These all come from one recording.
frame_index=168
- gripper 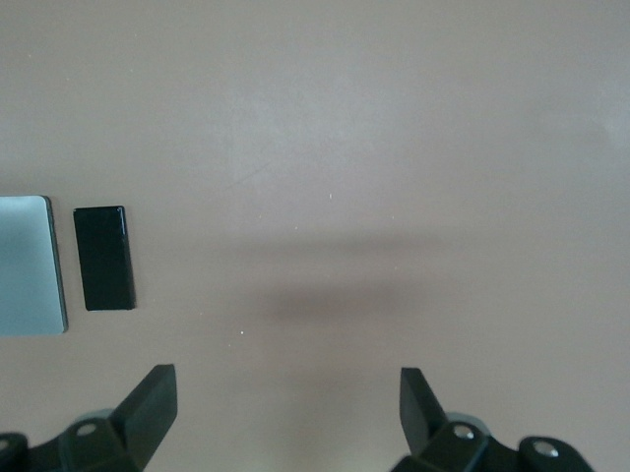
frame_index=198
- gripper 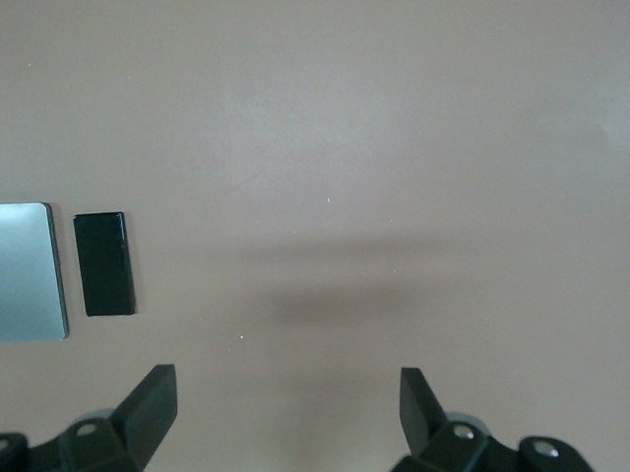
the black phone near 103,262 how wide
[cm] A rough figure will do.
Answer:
8 centimeters
